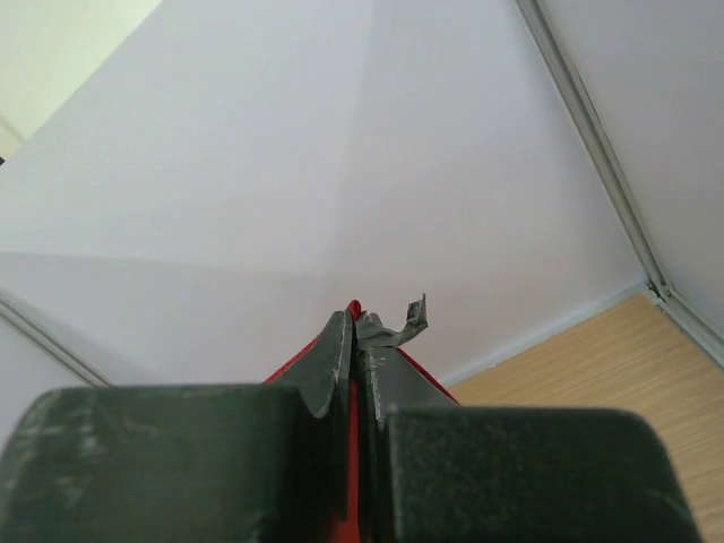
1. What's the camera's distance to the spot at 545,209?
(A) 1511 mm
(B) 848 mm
B
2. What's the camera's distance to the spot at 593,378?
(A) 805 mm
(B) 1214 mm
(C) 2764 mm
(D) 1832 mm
A
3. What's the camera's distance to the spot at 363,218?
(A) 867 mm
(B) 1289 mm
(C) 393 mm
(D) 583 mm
A
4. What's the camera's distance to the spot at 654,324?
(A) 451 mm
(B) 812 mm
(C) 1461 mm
B
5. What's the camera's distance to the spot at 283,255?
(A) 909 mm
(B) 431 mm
A
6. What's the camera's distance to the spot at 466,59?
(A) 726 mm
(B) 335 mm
A
